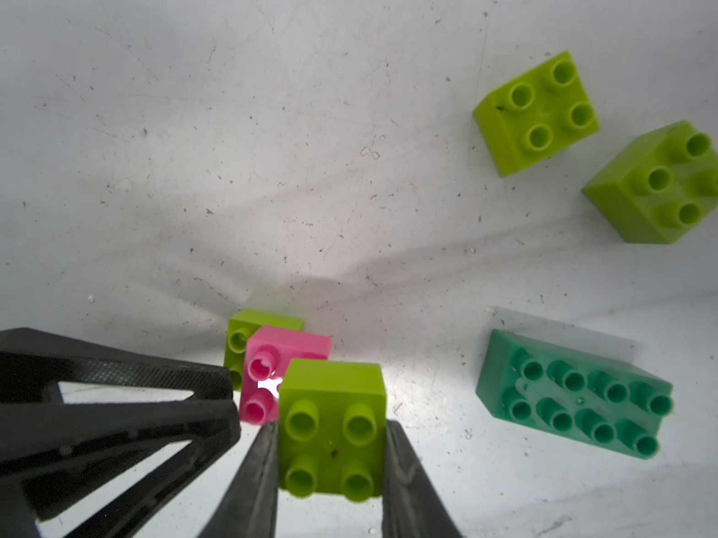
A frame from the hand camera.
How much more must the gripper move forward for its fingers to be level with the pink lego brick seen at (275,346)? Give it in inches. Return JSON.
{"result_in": 1.1}
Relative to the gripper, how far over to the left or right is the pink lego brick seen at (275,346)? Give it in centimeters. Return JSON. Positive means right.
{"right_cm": -2.3}
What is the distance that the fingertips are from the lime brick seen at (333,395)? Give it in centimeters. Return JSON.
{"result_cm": 1.7}
